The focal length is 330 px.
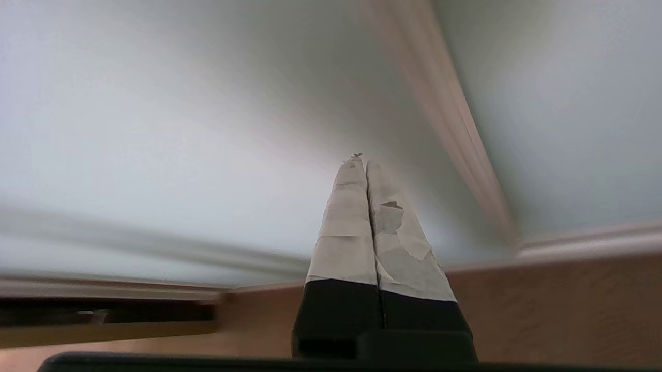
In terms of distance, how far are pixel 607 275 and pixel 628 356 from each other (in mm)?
153

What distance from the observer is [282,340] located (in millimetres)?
989

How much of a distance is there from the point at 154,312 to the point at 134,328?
0.093 meters

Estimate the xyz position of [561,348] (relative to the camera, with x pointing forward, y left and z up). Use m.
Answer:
(0.689, -0.480, -0.337)

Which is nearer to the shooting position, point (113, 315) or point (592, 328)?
point (592, 328)

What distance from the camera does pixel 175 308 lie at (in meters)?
1.057

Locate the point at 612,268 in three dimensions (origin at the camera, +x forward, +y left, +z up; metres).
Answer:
(0.691, -0.589, -0.171)

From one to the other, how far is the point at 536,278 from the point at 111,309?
3.542 ft

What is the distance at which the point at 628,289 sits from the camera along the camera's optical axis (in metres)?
0.672

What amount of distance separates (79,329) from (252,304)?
0.452 meters

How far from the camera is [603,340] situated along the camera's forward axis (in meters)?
0.666

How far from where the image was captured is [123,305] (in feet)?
3.061

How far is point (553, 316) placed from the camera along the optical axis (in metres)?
0.710

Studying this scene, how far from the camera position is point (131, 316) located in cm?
94.6

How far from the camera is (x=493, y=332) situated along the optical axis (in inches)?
28.88
